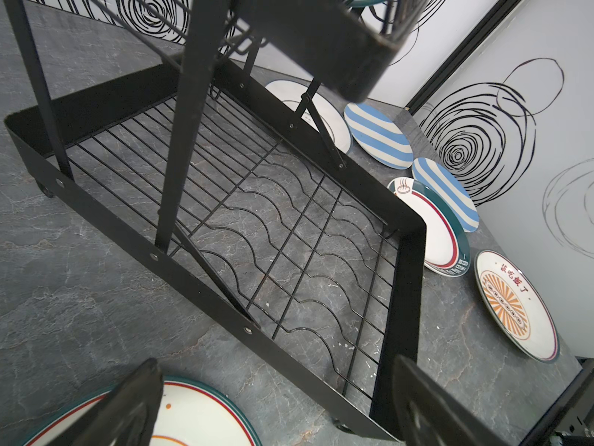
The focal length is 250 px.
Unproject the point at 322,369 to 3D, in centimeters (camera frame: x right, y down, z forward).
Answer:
(2.6, 14.8, 27.1)

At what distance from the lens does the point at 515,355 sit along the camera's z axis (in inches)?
17.89

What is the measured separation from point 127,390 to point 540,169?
0.820m

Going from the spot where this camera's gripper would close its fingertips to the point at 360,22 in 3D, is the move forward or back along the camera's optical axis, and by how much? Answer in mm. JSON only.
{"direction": "back", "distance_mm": 34}

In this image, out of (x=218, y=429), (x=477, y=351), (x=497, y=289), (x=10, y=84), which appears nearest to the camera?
(x=218, y=429)

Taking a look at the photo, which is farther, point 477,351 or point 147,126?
point 477,351

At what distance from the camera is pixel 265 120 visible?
40.8 cm

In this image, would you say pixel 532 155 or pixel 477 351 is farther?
pixel 532 155

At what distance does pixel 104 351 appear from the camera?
0.194 meters

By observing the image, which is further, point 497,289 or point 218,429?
point 497,289

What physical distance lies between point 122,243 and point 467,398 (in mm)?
464

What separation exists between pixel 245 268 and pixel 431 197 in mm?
451

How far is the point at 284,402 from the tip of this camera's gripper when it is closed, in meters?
0.185

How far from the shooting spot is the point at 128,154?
0.917ft

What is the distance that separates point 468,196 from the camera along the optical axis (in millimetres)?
661

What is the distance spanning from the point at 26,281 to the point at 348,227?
36.9 centimetres

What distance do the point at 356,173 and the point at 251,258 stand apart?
21.9 centimetres

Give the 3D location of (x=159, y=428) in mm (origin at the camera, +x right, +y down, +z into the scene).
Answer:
(-105, 146, 180)

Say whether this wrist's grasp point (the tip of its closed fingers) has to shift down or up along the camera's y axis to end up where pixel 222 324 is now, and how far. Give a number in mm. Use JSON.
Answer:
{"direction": "down", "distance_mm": 36}

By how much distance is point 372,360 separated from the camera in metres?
0.302

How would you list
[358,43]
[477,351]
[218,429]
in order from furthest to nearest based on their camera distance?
[477,351], [218,429], [358,43]

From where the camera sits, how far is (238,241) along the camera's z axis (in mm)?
291

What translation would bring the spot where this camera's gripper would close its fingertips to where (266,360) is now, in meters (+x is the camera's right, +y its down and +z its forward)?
(-0.021, 0.065, 0.128)

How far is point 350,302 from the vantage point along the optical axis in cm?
32.6

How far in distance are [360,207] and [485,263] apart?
30.7cm

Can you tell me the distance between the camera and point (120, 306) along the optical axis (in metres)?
0.213

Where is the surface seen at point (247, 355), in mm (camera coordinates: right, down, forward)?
(-50, 123, 245)
